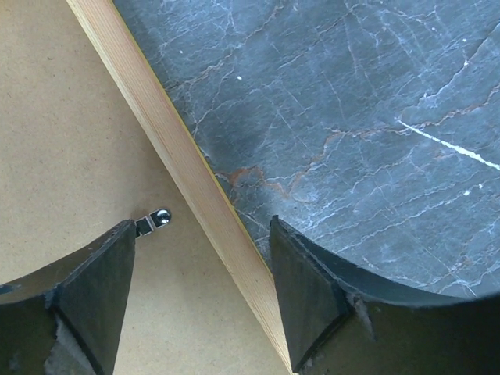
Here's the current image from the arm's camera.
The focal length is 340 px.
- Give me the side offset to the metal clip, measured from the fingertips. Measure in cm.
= left 2.3
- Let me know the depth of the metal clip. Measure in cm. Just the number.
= 15.5
